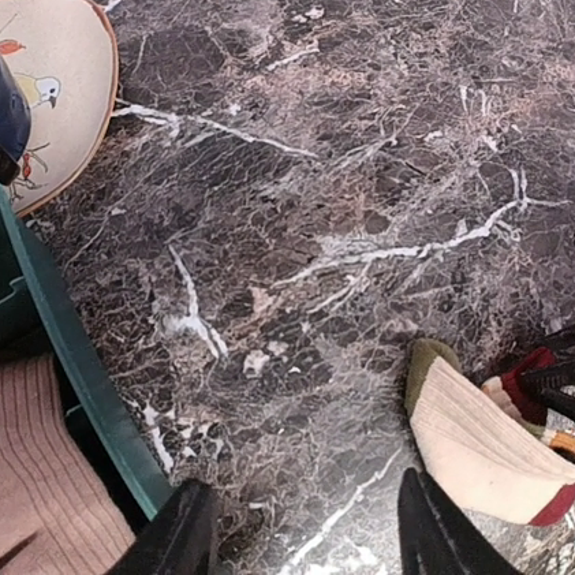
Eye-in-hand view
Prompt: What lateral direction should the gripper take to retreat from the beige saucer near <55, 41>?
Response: right

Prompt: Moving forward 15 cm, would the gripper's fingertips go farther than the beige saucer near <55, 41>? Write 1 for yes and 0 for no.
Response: 0

